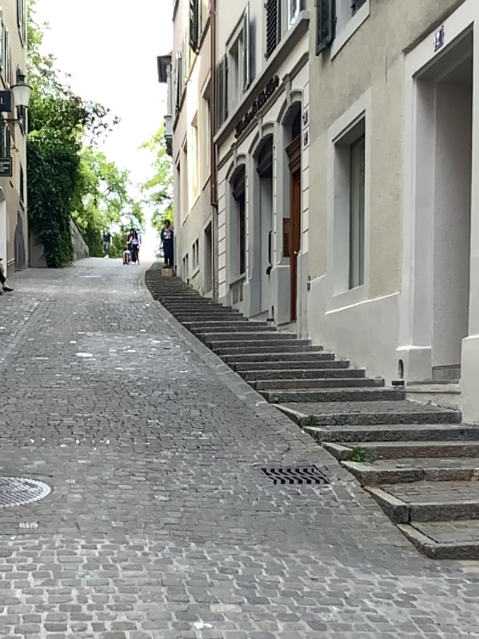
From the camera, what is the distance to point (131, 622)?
375cm

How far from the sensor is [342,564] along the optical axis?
15.4 ft

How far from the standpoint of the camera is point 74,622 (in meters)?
3.71

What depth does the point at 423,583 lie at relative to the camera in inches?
178

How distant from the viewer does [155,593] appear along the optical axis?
4088 millimetres
